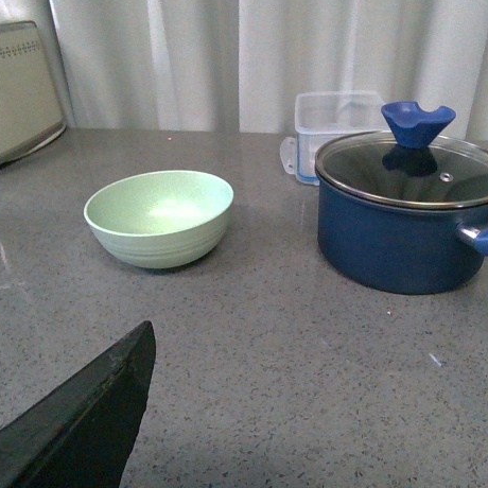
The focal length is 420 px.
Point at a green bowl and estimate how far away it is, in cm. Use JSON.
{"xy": [159, 219], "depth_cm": 44.7}
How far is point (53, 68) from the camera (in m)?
0.725
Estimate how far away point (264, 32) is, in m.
0.673
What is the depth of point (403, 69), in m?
0.699
